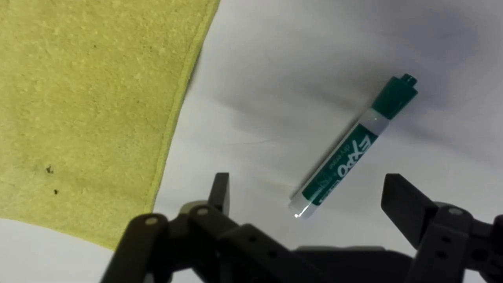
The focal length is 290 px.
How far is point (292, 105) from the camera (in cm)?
19.9
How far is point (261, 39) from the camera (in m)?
0.183
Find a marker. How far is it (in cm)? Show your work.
Pixel: (350, 151)
Edge pixels: (294, 212), (412, 76)
Apparent size = sqrt((412 - 294)^2 + (212 - 76)^2) = 180 px
True size: about 12.6 cm
Depth = focal length * true size / apparent size = 290 * 12.6 / 180 = 20.3 cm
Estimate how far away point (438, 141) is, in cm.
20.6
